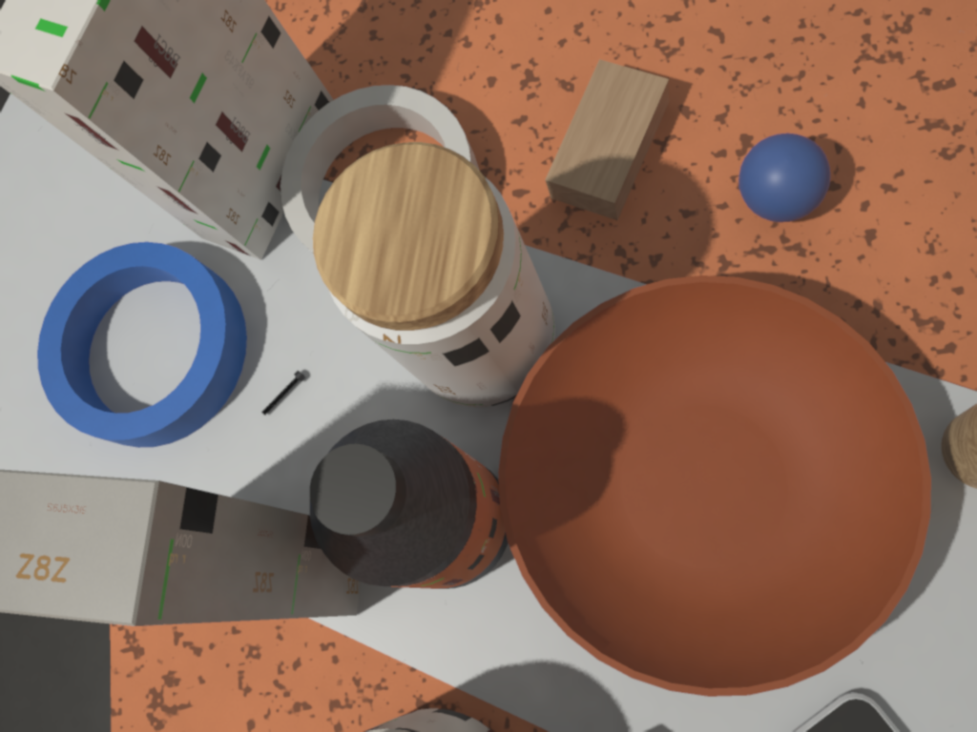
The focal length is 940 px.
For this image, is the point at (717, 123) less than 100cm away from the camera? Yes or no?
=> Yes
Judging from the image, how far is the box at (157, 555) from the point at (273, 572)? Round it. Use a full sentence.
=> The direct distance between the box at (157, 555) and the point at (273, 572) works out to 8cm.
How much distance separates the camera from the block at (608, 139)? Round it. Use a full sentence.
=> From the viewpoint of this photo, the block at (608, 139) is 44cm away.
